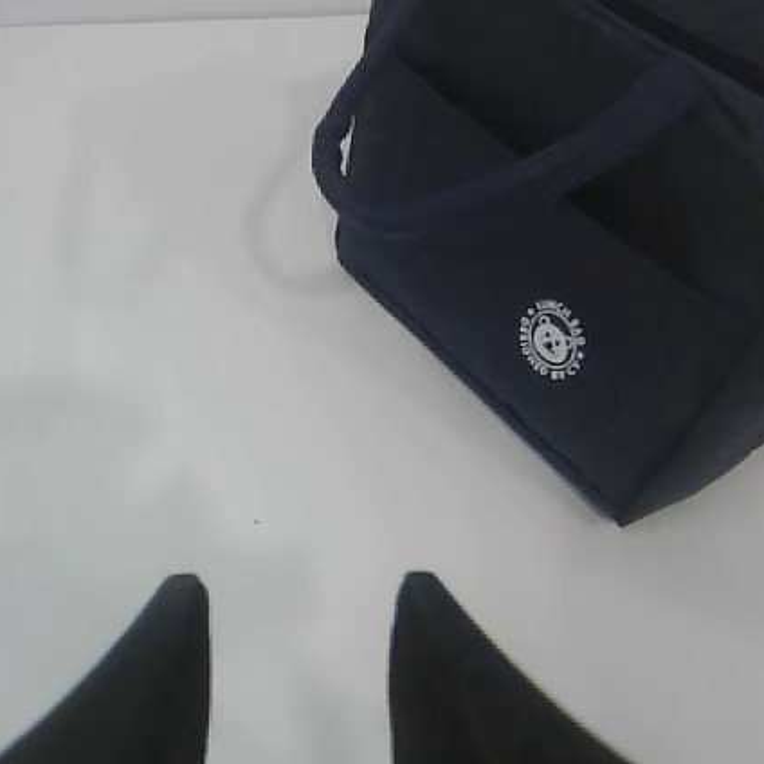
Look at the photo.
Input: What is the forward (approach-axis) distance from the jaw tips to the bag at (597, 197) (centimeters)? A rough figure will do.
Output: The bag at (597, 197) is 23 cm ahead.
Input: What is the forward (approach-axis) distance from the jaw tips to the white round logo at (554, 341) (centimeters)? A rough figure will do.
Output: The white round logo at (554, 341) is 26 cm ahead.
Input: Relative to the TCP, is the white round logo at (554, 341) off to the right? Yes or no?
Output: yes
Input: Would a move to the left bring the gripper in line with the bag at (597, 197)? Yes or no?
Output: no
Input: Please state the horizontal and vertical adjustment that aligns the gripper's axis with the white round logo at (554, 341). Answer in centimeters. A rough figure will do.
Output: To center the white round logo at (554, 341) on the tool axis, the gripper moves 11 cm right and 3 cm down.
